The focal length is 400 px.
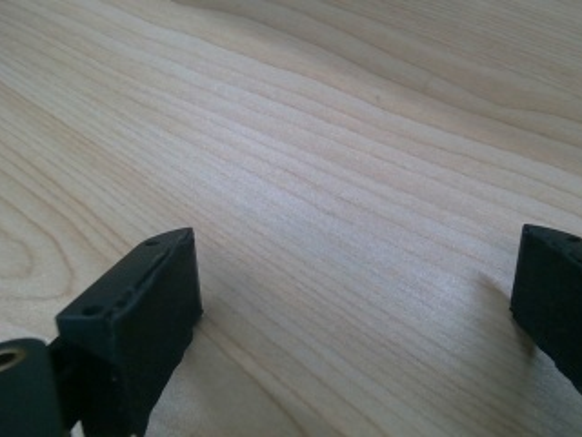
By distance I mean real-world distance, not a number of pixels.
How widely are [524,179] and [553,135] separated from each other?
0.022 metres

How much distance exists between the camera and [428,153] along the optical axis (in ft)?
0.407

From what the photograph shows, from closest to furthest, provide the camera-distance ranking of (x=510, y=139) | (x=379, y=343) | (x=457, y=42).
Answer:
(x=379, y=343) → (x=510, y=139) → (x=457, y=42)

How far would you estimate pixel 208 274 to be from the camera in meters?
0.110

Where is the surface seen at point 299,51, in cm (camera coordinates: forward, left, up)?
(15.1, -0.3, 6.4)

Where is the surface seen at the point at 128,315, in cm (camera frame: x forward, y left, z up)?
(6.1, 2.4, -1.5)

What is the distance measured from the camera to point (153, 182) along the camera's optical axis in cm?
12.6

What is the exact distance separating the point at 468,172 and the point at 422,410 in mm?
71

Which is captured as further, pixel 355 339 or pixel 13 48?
pixel 13 48

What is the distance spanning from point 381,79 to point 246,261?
0.271ft

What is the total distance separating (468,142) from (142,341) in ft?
0.363

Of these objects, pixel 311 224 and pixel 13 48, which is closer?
pixel 311 224

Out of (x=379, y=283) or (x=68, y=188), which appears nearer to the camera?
(x=379, y=283)

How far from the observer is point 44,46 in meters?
0.161

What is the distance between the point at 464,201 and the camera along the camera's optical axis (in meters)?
0.115

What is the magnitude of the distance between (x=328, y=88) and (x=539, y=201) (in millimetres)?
79

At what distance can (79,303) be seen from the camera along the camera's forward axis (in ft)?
0.203

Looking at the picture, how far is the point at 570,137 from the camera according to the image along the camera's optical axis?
123mm

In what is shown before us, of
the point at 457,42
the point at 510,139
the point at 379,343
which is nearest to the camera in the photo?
the point at 379,343

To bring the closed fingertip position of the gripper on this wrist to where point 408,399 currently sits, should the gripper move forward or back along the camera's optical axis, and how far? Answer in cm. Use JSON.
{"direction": "back", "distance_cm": 2.1}

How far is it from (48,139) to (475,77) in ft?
0.492

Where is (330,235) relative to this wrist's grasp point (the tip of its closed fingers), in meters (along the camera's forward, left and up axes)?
(0.002, 0.007, 0.001)

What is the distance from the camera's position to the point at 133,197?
12.4 centimetres

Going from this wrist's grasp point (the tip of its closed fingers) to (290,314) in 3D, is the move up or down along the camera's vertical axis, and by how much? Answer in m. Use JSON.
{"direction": "down", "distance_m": 0.018}

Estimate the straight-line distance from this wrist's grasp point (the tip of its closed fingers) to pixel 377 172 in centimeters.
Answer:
2.5

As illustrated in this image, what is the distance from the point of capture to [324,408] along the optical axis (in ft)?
0.300

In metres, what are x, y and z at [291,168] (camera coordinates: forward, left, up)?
(0.125, -0.001, 0.016)
